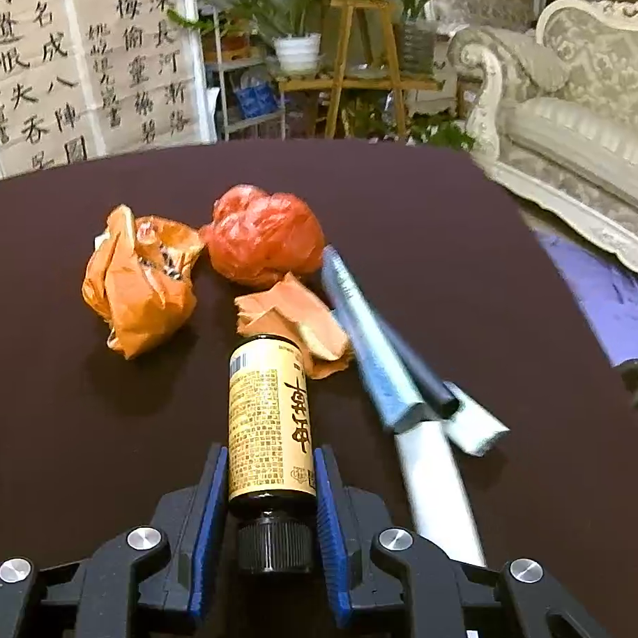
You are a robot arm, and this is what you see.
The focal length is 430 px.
Input: To get the crumpled orange plastic wrapper over to the balled-up red plastic bag seen at (265, 238), would it have to go right or left in the image?
Output: Right
Input: Is the balled-up red plastic bag seen at (265, 238) more than 8 cm wide from edge to edge? Return a boolean.
Output: False
Input: To get the yellow-gold printed label over to the crumpled orange plastic wrapper, would it have to move closer to the camera or farther from the camera?
Output: Farther
